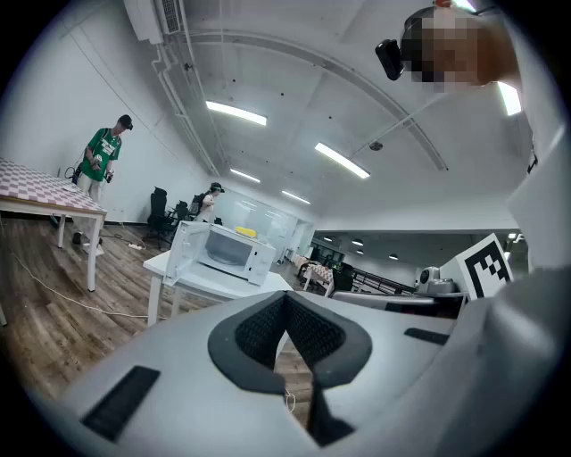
From this vantage point, how far off is the surface at (286,191), in feet? No need to be exact.
The z-distance from the camera to the surface at (286,191) is 17 feet.
Guess how far the surface at (284,259) is from the lens. Measure in feet. No need to be exact.
Along the camera's viewing axis, the surface at (284,259) is 20 feet out.
what is distance between the surface at (318,270) and the surface at (286,191)
Measure in feet. No need to be exact.
A string stretched from the surface at (318,270) to the surface at (286,191) would measure 11 feet.
what's the real distance the surface at (284,259) to the surface at (240,295)
Measure in feet. No need to be exact.
The distance of the surface at (284,259) from the surface at (240,295) is about 18 feet.
Verify: the surface at (356,186) has smaller depth from the camera than the surface at (318,270). Return a boolean.
False
Which one is deeper in the image, the surface at (204,143) or the surface at (314,137)?
Between the surface at (204,143) and the surface at (314,137), the one that lies farther from the camera is the surface at (204,143).
Give me the depth of the surface at (240,295). Measure in feet. No need to be exact.
The z-distance from the camera to the surface at (240,295) is 2 feet.
